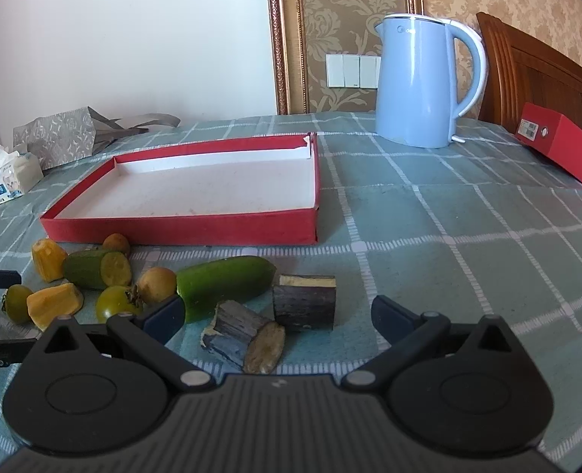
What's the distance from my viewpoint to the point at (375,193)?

30.1 cm

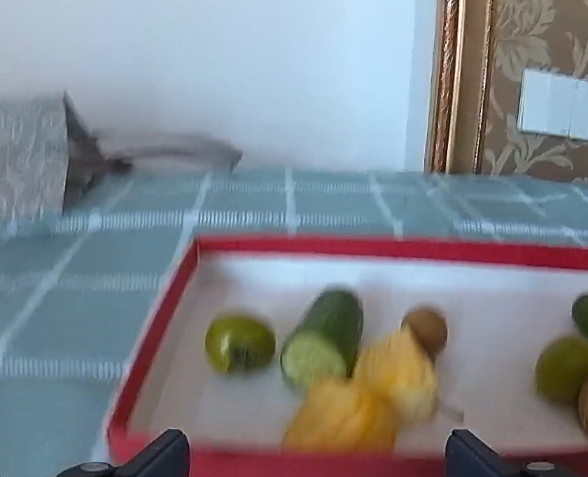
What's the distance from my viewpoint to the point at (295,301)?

32.6 cm

